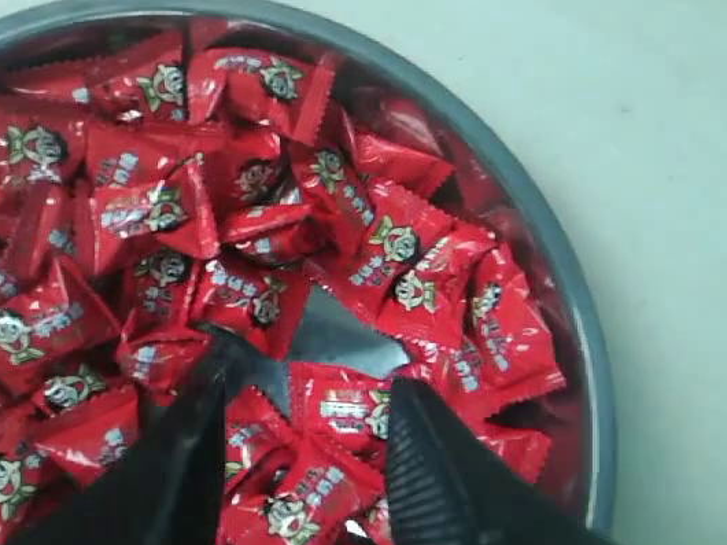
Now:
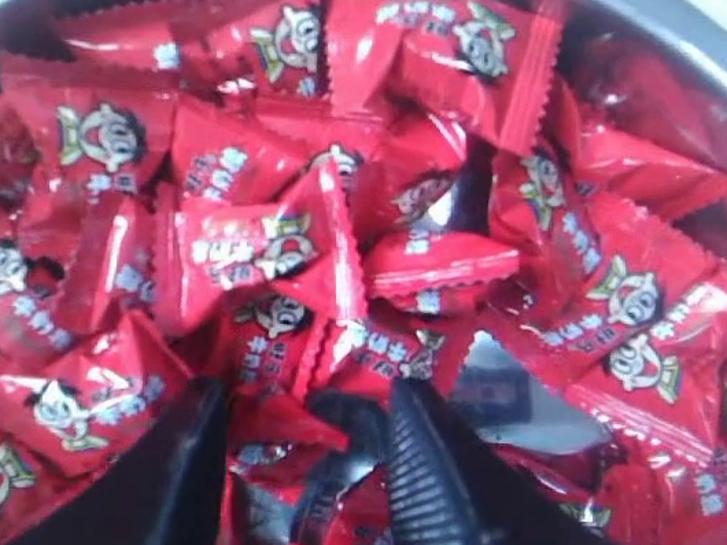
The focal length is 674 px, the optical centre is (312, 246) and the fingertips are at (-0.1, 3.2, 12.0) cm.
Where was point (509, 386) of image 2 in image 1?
[335, 322]
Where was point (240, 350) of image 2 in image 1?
[140, 298]
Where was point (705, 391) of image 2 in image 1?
[454, 304]
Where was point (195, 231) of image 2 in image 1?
[103, 207]
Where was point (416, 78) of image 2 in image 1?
[239, 100]
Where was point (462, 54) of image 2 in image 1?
[266, 85]
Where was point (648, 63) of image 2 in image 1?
[394, 97]
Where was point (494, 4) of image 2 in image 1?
[289, 59]
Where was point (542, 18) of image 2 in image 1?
[321, 68]
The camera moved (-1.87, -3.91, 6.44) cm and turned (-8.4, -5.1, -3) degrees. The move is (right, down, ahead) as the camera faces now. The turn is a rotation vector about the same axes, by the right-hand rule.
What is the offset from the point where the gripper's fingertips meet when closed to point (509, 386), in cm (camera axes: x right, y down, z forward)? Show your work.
Match in image 1: (335, 322)
Lens distortion: small
Without the rotation = (335, 322) rotated by (8.4, 5.1, 3) degrees = (394, 226)
Shift in y = 226 - 386 = -160 px
Pixels from centre = 226 - 246 = -20 px
Depth = (focal length * move down - pixels from centre * move ahead) / shift = (674 * (-3.91) - (-20) * 6.44) / (-160) = (-2635.34 - (-128.8)) / (-160) = -2506.54 / (-160) = 15.7 cm
Right of the camera = (x - centre x) * depth / focal length = (509 - 312) * 15.7 / 674 = 4.6 cm
Down from the camera = (y - centre y) * depth / focal length = (386 - 246) * 15.7 / 674 = 3.3 cm
Offset = (right, down, depth) - fingertips = (4.6, 3.3, 15.7) - (-0.1, 3.2, 12.0) = (4.7, 0.1, 3.7) cm
Between the fingers? no
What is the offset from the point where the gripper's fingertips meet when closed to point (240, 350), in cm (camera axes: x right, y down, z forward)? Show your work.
Match in image 1: (140, 298)
Lens distortion: small
Without the rotation = (140, 298) rotated by (8.4, 5.1, 3) degrees = (203, 192)
Shift in y = 192 - 350 = -158 px
Pixels from centre = 192 - 246 = -54 px
Depth = (focal length * move down - pixels from centre * move ahead) / shift = (674 * (-3.91) - (-54) * 6.44) / (-158) = (-2635.34 - (-347.76)) / (-158) = -2287.58 / (-158) = 14.5 cm
Right of the camera = (x - centre x) * depth / focal length = (240 - 312) * 14.5 / 674 = -1.5 cm
Down from the camera = (y - centre y) * depth / focal length = (350 - 246) * 14.5 / 674 = 2.2 cm
Offset = (right, down, depth) - fingertips = (-1.5, 2.2, 14.5) - (-0.1, 3.2, 12.0) = (-1.4, -1.0, 2.5) cm
Between the fingers? no
